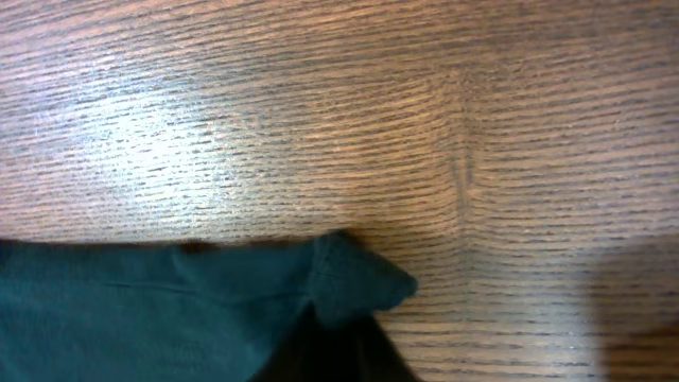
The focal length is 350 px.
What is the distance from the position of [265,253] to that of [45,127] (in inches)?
3.37

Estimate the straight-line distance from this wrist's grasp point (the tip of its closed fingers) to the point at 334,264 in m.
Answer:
0.014

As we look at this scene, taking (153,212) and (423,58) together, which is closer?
(423,58)

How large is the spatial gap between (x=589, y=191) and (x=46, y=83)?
0.536 ft

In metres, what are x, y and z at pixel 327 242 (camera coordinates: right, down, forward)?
(-0.003, 0.015, 0.099)

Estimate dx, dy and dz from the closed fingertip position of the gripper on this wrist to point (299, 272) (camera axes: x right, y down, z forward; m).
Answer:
(-0.011, -0.010, 0.007)

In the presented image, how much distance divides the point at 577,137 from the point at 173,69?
112 mm

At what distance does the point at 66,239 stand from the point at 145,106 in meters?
0.058

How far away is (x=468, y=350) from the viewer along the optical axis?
0.099m

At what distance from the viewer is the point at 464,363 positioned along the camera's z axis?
0.099 metres

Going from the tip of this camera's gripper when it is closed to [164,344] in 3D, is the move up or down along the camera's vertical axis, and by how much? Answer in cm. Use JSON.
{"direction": "down", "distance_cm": 1.8}

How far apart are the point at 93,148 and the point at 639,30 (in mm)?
154

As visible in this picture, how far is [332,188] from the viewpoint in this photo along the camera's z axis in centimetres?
9.8

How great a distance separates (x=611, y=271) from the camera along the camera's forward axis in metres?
0.088

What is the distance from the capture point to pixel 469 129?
0.292ft

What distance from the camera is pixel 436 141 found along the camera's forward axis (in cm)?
9.1

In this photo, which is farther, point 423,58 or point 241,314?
point 241,314

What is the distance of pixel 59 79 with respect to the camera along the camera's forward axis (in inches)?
4.29

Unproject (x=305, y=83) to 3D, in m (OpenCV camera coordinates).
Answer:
(-0.009, -0.029, 0.095)

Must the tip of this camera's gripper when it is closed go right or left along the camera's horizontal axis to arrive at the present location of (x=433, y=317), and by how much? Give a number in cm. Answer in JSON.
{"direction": "right", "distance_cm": 2.8}

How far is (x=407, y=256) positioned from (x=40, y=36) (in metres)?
0.132

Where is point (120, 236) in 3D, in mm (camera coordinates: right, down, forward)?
(-72, 15, 115)

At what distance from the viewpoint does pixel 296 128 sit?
0.320 feet

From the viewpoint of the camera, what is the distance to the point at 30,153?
0.380 feet
